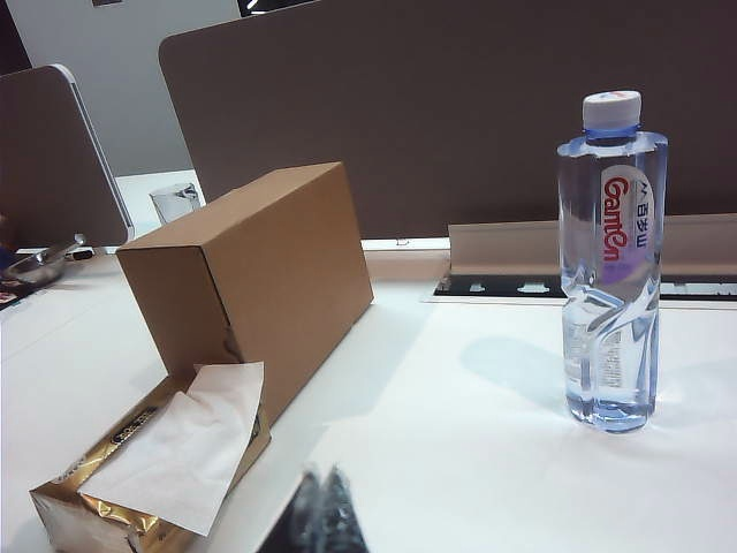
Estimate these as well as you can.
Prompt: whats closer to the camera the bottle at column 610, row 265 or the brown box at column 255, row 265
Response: The bottle, I think.

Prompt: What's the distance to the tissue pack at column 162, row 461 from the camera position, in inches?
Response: The tissue pack at column 162, row 461 sits about 13.9 in away.

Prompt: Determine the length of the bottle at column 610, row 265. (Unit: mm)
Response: 235 mm or so.

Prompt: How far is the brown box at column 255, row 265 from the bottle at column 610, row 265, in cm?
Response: Close to 26.5 cm.

